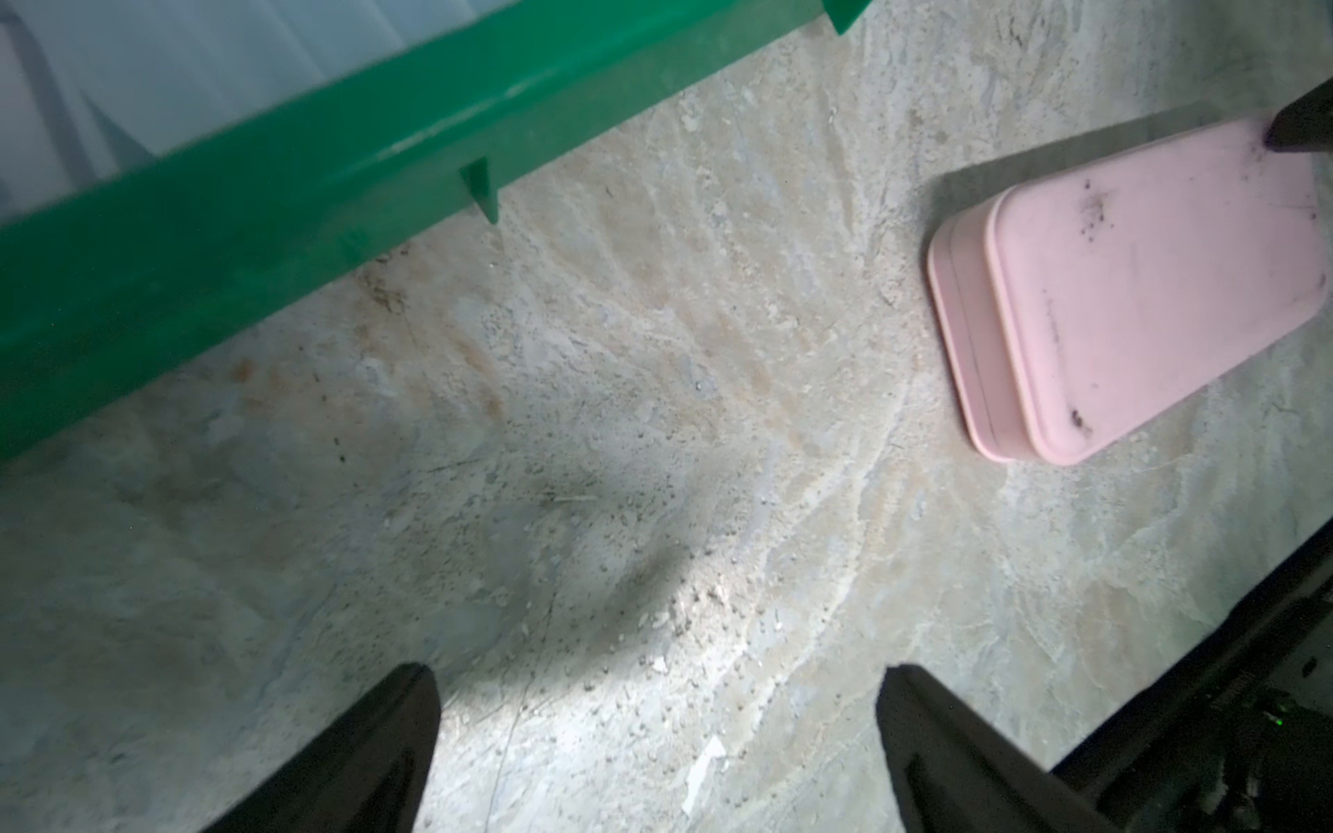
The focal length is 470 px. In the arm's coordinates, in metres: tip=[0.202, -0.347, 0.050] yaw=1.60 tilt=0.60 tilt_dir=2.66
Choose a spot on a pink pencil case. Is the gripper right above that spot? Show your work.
Pink pencil case: at (1118, 279)
Spot straight below the gripper: (612, 611)
Gap right in the picture ≈ 0.169 m
Gap up in the picture ≈ 0.098 m
Picture right, in the arm's axes = (cos(yaw), sin(yaw)) = (cos(1.60), sin(1.60)) = (-0.029, 1.000)
Picture up, in the arm's axes = (-sin(yaw), cos(yaw)) = (-1.000, -0.029)
Move = gap right * picture right + gap up * picture up = 0.169 * (-0.029, 1.000) + 0.098 * (-1.000, -0.029) = (-0.103, 0.166) m
Target = tip + move = (0.202, -0.347) + (-0.103, 0.166) = (0.099, -0.181) m
Length of the move = sqrt((-0.103)^2 + 0.166^2) = 0.195 m
Lined up (within 0.02 m)? 0.195 >= 0.02, so no
